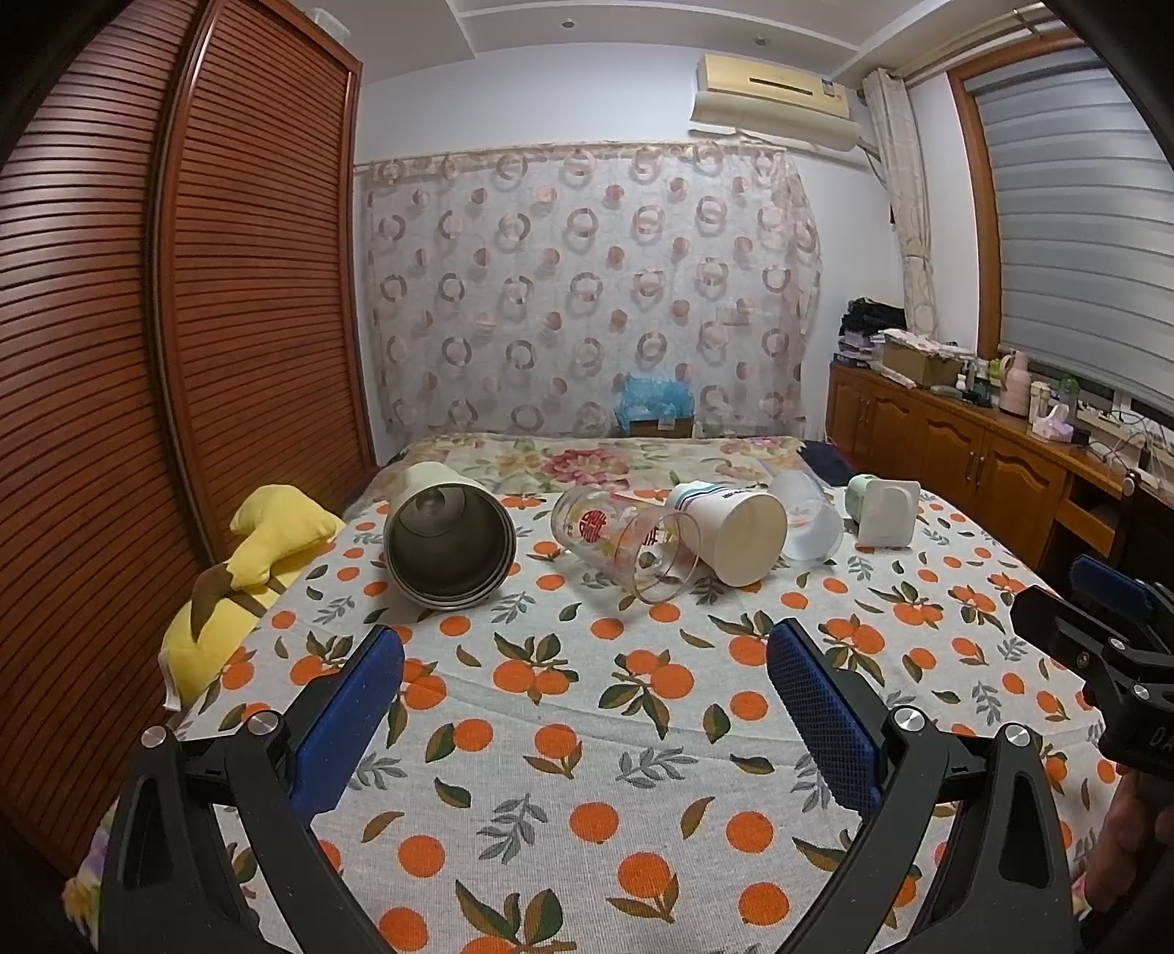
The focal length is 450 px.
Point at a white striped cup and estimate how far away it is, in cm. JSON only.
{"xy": [734, 533], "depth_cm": 29.9}
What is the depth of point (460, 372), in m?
2.15
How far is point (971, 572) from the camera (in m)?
0.29
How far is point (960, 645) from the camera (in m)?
0.22
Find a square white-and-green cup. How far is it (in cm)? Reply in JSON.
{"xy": [885, 511], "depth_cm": 34.2}
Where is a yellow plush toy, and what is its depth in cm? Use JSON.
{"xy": [250, 573], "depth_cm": 43.7}
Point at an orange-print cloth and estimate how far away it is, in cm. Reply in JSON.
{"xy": [588, 734], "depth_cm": 20.5}
